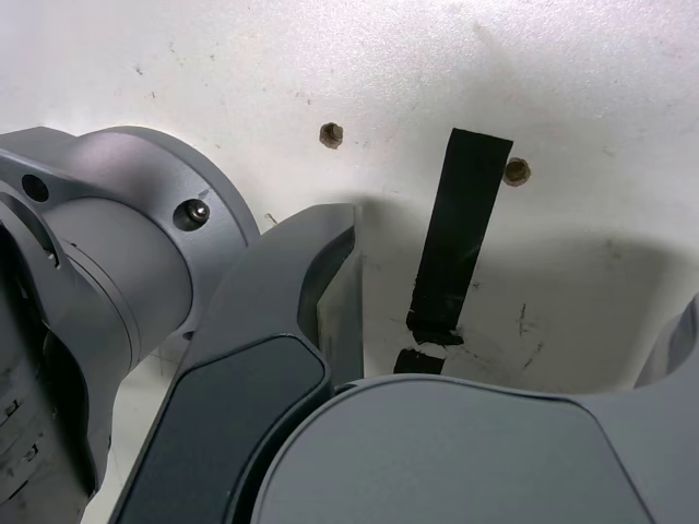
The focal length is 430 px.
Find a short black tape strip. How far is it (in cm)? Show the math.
Pixel: (460, 228)
Edge pixels: (427, 232), (481, 246)
Size in pixels = √((481 − 427)² + (246 − 232)²) = 56 px
Actual size ≈ 1.9 cm
Distance from the camera = focal length × actual size / size in pixels = 430 × 1.9 / 56 = 14.6 cm
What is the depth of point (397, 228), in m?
0.154
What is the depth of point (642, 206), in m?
0.130
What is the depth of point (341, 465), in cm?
5.4
